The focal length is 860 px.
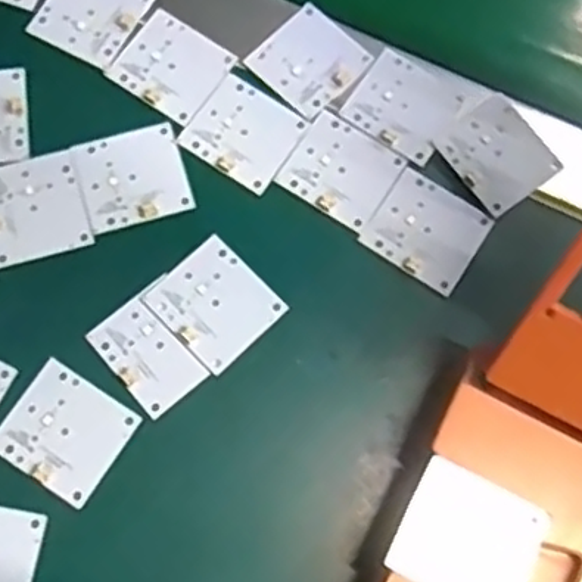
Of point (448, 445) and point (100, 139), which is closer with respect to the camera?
point (448, 445)

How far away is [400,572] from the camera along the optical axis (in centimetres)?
31.7

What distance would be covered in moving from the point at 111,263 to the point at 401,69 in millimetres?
165

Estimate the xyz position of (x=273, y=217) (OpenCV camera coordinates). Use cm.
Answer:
(-0.8, -3.3, 38.9)

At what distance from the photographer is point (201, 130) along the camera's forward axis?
1.300 ft

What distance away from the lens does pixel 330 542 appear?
35.7 cm

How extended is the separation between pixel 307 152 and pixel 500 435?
152 millimetres

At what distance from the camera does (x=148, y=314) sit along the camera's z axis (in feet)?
1.218

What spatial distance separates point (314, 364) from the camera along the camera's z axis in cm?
37.3

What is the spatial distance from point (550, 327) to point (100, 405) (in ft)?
0.599

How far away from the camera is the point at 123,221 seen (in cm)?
38.3

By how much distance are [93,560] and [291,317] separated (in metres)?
0.129

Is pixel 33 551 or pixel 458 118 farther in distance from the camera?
pixel 458 118

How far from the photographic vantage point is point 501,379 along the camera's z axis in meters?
0.324

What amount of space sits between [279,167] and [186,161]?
0.042 meters

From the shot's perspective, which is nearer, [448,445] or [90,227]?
[448,445]

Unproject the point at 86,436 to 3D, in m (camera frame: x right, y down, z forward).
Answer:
(-0.085, 0.061, 0.357)

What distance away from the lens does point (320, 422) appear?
36.9 centimetres

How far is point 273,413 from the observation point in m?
0.367

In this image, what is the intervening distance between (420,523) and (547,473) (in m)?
0.054

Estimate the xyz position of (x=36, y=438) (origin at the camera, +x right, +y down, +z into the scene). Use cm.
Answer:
(-10.5, 6.1, 35.4)
